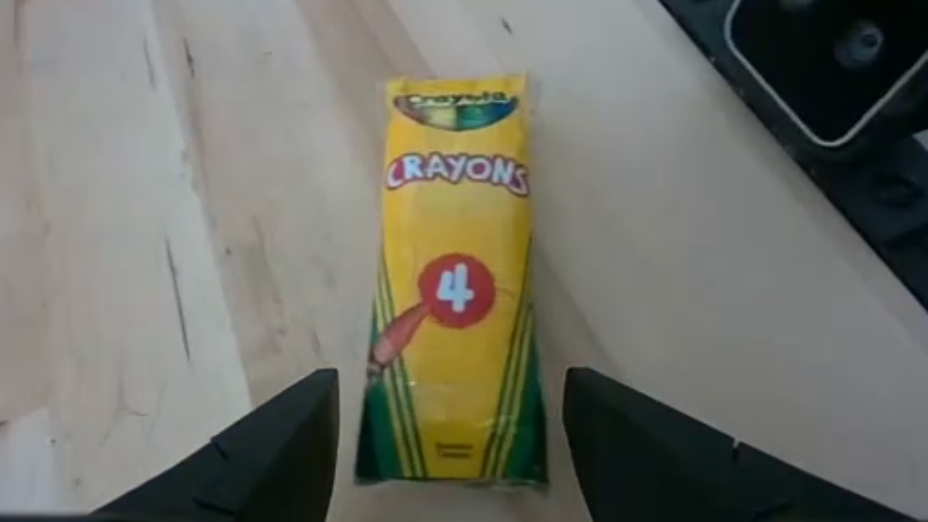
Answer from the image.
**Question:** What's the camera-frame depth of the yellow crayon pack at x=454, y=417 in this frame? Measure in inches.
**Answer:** Around 3.8 inches.

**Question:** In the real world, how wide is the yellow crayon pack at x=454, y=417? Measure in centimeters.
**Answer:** Close to 2.8 centimeters.

